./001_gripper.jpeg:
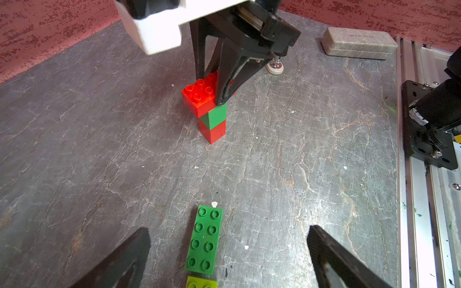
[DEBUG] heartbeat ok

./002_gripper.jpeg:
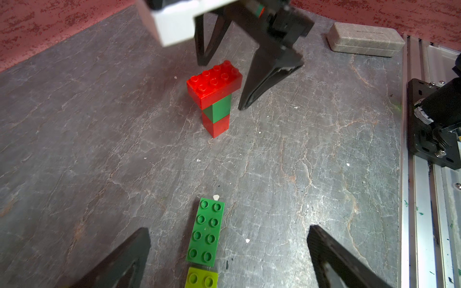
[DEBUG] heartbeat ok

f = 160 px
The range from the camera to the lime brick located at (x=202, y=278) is 167 mm.
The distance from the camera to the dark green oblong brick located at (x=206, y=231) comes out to 187 mm.
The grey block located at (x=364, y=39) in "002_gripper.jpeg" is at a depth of 382 mm.
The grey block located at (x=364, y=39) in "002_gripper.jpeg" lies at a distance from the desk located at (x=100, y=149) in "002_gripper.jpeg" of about 586 mm.
